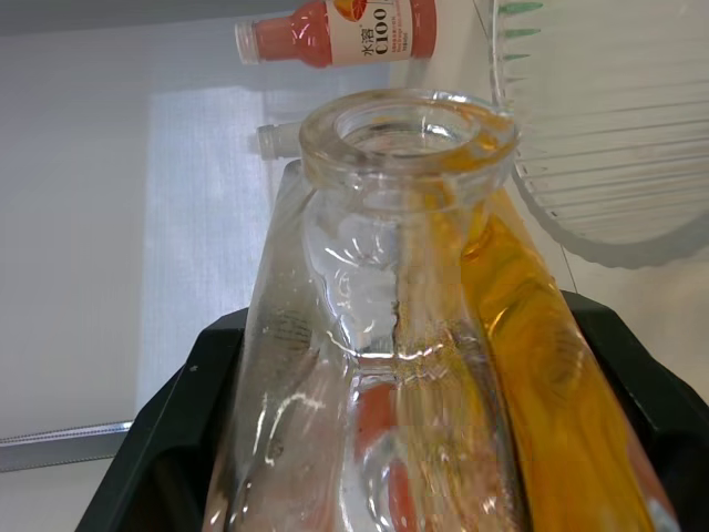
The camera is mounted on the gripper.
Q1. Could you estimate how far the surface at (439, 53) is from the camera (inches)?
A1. 16.6in

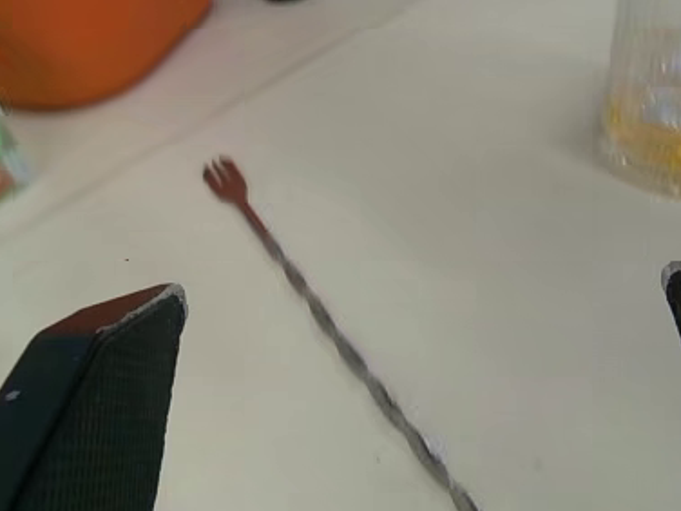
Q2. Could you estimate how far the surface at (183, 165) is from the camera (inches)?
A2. 13.0in

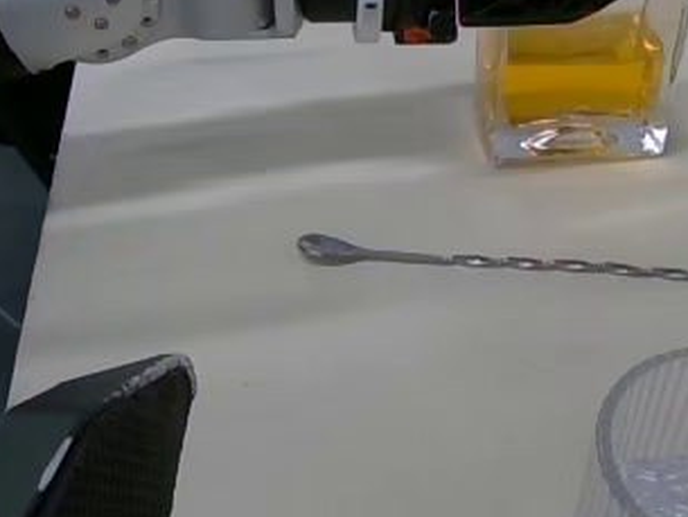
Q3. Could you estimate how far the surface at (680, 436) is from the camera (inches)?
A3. 8.9in

